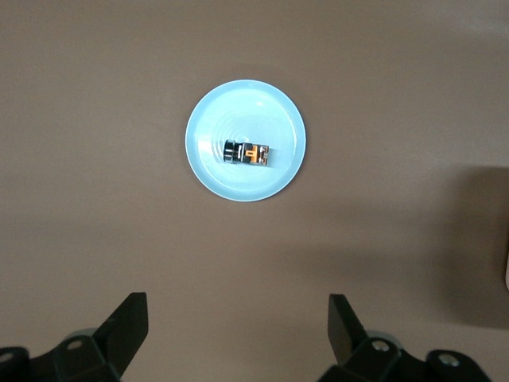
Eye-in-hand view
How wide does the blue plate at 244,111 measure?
18.6 cm
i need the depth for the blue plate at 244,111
48.2 cm
